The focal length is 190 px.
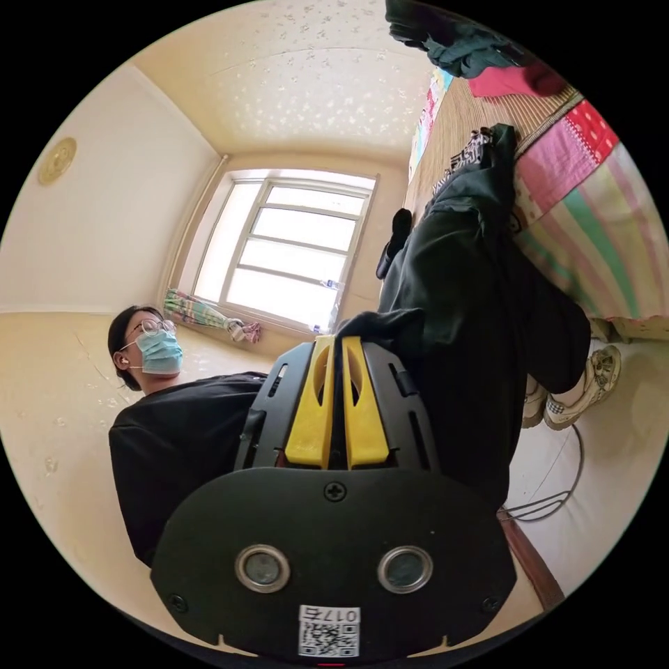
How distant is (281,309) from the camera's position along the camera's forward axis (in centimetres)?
221.8

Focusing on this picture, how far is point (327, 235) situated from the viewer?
2114mm

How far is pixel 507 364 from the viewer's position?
0.18 meters

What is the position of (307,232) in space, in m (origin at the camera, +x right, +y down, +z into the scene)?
(-0.324, -1.329, 2.148)

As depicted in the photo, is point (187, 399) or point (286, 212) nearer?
point (187, 399)

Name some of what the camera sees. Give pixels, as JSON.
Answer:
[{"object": "window", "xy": [285, 254]}, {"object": "red cloth", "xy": [508, 80]}, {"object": "person", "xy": [180, 433]}, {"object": "mat", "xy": [460, 119]}]

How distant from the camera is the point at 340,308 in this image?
1.94 m

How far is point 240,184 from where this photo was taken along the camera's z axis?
7.357ft

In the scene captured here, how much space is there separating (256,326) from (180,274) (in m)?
1.51

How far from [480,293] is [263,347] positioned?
2067 millimetres

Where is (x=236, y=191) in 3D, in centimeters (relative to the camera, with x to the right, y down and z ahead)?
(-151.0, -232.1, 225.6)

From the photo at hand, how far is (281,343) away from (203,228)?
6.896ft

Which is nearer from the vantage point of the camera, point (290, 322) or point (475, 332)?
point (475, 332)

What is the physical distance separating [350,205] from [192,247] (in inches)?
87.52

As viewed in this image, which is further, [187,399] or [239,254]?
[239,254]

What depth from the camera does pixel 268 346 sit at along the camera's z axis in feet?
6.64

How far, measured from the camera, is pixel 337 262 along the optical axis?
210.0 centimetres

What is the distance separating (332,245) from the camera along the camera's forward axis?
210.7 centimetres
